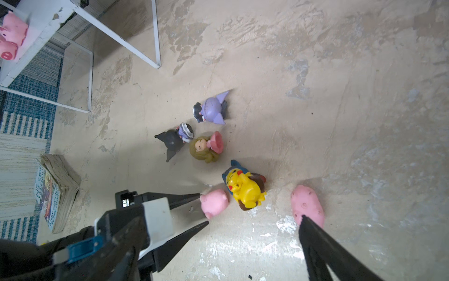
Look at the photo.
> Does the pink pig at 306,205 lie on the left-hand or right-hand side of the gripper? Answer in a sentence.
To line up with the pink pig at 306,205, the gripper must shift right.
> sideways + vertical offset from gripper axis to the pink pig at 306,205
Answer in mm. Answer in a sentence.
The sideways and vertical offset from the gripper's axis to the pink pig at 306,205 is 95 mm to the right and 53 mm down.
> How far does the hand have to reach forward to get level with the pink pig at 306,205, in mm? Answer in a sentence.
Moving straight along its axis, the tool tip reaches the level of the pink pig at 306,205 after 62 mm.
